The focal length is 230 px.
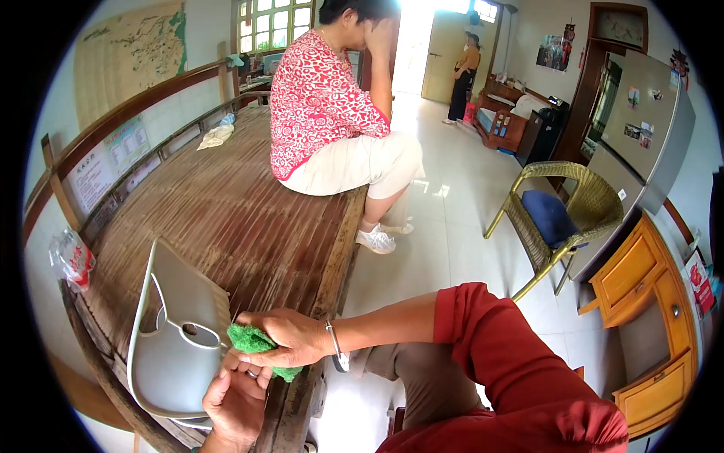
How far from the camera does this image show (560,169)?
1073 mm

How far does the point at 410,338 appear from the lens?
27.7cm

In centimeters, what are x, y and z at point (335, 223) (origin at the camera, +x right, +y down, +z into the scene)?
(-12.4, -0.6, 68.3)

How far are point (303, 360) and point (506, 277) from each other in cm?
138.5

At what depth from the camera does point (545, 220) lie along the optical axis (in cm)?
97.9

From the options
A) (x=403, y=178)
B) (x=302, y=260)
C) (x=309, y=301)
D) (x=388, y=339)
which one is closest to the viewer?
(x=388, y=339)

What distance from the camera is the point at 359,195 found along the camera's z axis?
0.787 metres

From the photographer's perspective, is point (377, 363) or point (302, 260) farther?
point (302, 260)

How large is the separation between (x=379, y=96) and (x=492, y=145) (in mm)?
3028

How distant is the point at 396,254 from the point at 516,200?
775 millimetres

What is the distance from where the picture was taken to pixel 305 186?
703mm

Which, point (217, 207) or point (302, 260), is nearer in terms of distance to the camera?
point (302, 260)

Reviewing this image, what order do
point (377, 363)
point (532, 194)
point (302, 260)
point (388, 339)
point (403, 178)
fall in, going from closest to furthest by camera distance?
point (388, 339) → point (377, 363) → point (302, 260) → point (403, 178) → point (532, 194)

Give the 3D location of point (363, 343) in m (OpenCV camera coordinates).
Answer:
(-0.016, 0.148, 0.265)

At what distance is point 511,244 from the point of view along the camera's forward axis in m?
1.501

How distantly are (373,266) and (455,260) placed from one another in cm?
51.0

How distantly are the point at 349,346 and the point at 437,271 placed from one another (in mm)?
1049

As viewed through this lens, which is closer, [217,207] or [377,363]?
[377,363]

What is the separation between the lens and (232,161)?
35.82 inches

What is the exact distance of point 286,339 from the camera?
236 millimetres

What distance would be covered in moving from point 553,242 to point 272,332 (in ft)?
3.836

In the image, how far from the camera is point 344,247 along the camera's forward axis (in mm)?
619

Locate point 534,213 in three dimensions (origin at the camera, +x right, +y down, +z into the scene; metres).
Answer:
(0.834, -0.064, 1.013)
